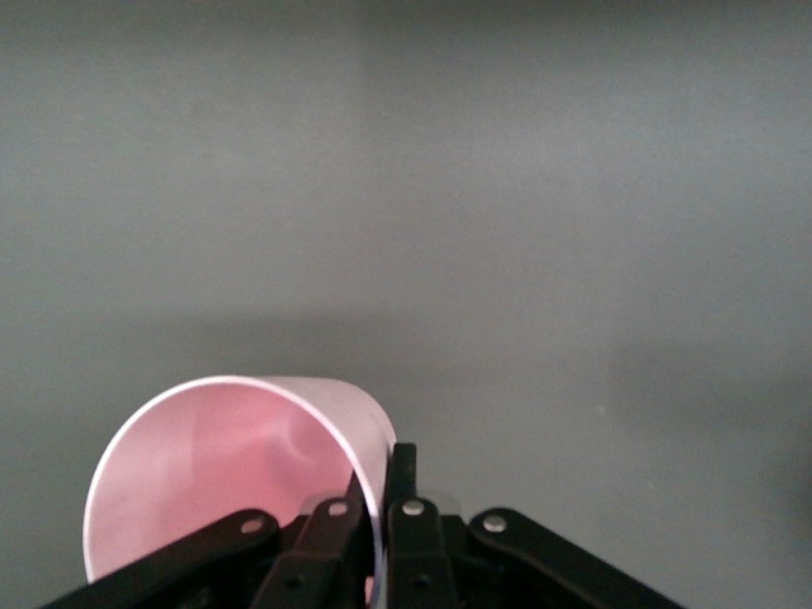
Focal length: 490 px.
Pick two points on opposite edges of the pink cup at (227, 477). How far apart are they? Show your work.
Real size: about 8.9 cm
Endpoints: (92, 479), (385, 475)
Apparent size = sqrt((385 - 92)^2 + (479 - 475)^2) = 293 px
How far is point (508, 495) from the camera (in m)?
0.445
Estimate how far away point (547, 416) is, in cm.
42.8
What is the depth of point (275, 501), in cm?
21.8
